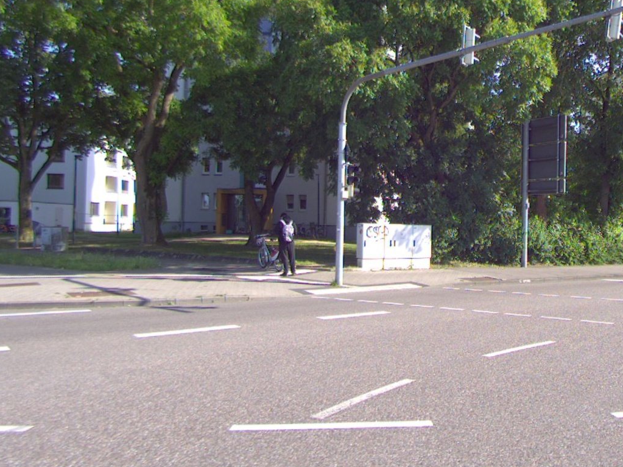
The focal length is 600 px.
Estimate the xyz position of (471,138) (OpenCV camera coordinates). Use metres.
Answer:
(6.41, -3.66, 23.35)

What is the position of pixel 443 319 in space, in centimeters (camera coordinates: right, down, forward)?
(205, 129, 920)

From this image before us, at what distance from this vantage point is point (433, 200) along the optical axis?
68.6ft

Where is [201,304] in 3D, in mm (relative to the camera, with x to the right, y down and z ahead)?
(-2005, 1262, 11799)

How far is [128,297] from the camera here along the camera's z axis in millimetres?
12847

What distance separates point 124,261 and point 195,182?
29.9 meters

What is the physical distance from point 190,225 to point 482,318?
138 ft

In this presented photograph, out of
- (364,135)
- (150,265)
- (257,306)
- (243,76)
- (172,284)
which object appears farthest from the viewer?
(243,76)

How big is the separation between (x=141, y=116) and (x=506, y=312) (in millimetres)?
21751

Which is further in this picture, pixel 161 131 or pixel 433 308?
pixel 161 131

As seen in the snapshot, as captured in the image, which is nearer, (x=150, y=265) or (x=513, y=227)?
(x=150, y=265)

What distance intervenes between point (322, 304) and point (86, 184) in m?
65.3

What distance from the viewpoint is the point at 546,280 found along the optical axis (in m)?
16.3

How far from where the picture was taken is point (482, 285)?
579 inches

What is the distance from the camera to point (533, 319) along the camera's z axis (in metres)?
9.05

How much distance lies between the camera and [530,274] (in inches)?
711

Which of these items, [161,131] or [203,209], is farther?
[203,209]

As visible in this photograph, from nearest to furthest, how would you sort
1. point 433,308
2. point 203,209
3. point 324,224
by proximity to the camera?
point 433,308, point 324,224, point 203,209

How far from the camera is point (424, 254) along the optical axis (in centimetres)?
2042

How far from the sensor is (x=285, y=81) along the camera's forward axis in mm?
19004

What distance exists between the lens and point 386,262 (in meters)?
19.7

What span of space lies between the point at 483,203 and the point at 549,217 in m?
3.73

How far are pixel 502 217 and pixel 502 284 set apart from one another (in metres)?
8.13
